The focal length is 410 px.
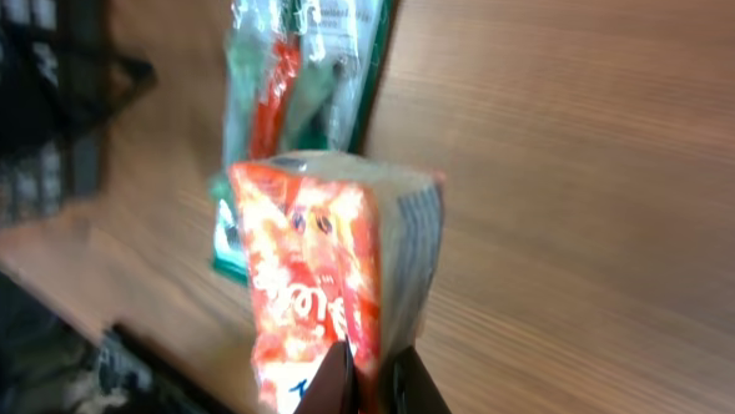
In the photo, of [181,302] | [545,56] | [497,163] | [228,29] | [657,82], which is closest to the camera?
[657,82]

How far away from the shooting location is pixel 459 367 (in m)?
0.283

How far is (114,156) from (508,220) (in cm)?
43.7

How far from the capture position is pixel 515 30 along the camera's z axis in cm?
23.2

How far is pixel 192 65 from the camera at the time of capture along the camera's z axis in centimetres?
37.3

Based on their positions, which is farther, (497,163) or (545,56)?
(497,163)

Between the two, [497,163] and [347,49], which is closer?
[497,163]

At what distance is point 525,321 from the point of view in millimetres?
254

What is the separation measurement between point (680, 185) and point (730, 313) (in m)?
0.070

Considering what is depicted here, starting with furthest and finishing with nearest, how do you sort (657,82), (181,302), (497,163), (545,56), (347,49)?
(181,302) > (347,49) > (497,163) > (545,56) > (657,82)

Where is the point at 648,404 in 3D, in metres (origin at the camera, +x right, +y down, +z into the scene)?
(0.162, 0.114, 0.226)

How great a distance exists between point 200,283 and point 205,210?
82 millimetres

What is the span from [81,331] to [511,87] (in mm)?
652

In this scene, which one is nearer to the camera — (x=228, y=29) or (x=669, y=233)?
(x=669, y=233)

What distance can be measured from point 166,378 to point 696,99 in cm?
52.8

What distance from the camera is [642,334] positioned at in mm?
222

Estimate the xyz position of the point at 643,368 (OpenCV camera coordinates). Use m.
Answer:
(0.157, 0.092, 0.225)

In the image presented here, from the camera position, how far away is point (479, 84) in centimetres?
24.6

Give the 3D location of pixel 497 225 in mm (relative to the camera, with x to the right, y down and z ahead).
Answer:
(82, 12, 254)

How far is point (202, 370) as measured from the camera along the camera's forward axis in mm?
444

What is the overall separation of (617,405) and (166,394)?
1.409 ft

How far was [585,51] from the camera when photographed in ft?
0.707

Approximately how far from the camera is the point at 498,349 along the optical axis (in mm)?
267
